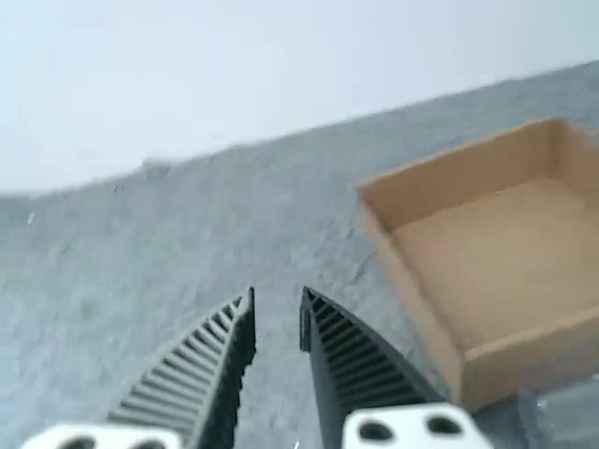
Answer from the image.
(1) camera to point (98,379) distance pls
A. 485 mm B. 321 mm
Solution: B.
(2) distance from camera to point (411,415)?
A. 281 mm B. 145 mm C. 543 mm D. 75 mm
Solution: D.
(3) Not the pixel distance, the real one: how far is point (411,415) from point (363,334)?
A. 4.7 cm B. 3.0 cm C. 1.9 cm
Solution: B.
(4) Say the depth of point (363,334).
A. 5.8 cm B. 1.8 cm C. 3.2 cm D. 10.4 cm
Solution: D.
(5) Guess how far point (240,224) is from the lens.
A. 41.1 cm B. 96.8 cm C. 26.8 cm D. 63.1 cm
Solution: A.
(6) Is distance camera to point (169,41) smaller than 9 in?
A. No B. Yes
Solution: A.
